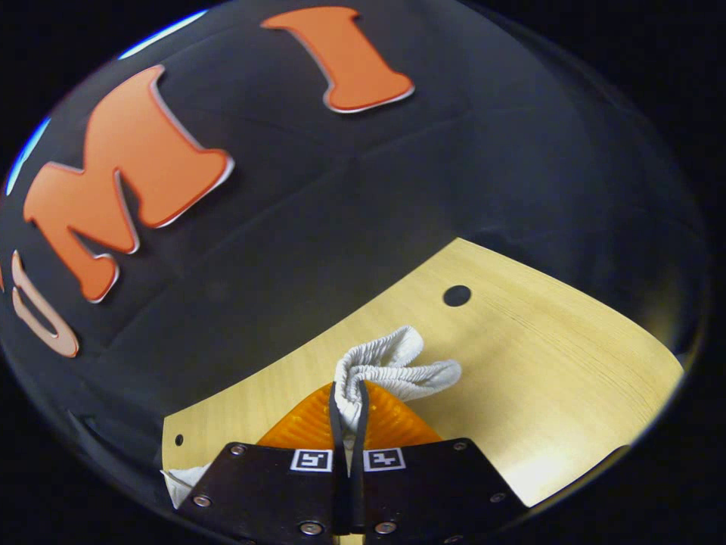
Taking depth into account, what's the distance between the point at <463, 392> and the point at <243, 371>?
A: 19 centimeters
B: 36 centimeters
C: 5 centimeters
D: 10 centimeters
B
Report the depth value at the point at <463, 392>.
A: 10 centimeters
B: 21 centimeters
B
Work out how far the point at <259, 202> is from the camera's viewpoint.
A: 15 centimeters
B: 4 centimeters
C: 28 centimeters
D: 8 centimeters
C
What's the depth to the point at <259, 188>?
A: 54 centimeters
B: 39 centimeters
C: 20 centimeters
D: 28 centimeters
D
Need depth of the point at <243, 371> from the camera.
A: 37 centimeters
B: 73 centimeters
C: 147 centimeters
A
